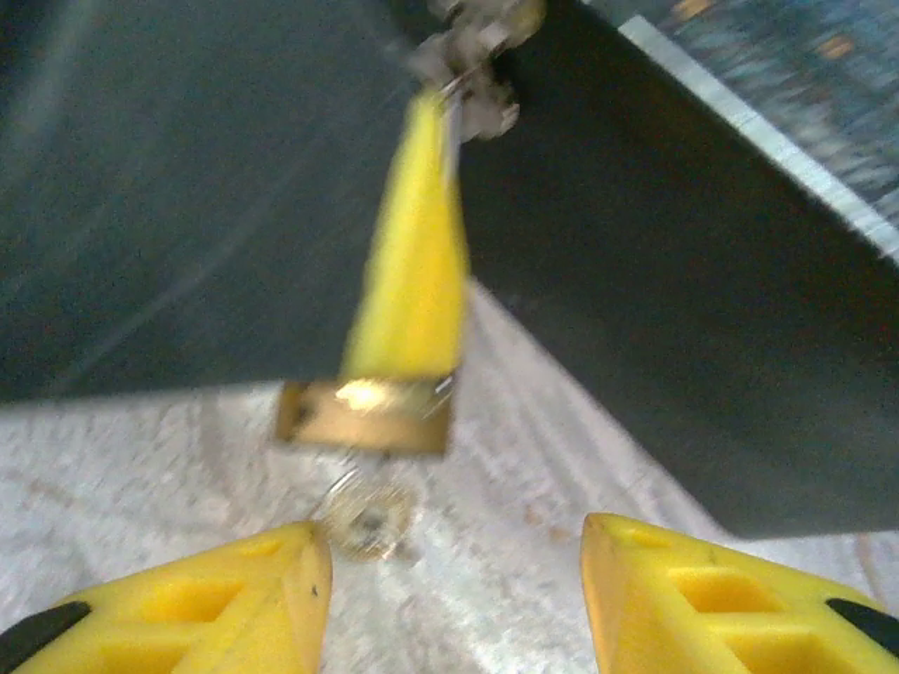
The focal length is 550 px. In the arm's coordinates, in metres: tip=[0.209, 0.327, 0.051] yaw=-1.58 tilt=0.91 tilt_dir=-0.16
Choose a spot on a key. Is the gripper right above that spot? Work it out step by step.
Key: pixel (368, 518)
Spot straight below the gripper: (429, 559)
Error right in the picture ≈ -0.015 m
Error up in the picture ≈ 0.004 m
Picture right, in the arm's axes = (cos(yaw), sin(yaw)) = (cos(-1.58), sin(-1.58)) = (-0.009, -1.000)
Picture up, in the arm's axes = (-sin(yaw), cos(yaw)) = (1.000, -0.009)
Move = error right × picture right + error up × picture up = -0.015 × (-0.009, -1.000) + 0.004 × (1.000, -0.009) = (0.004, 0.015) m
New position = tip + move = (0.209, 0.327) + (0.004, 0.015) = (0.213, 0.342) m
Length of the move = √(0.004² + 0.015²) = 0.016 m
Lined up (within 0.02 m)? 0.016 < 0.02, so yes
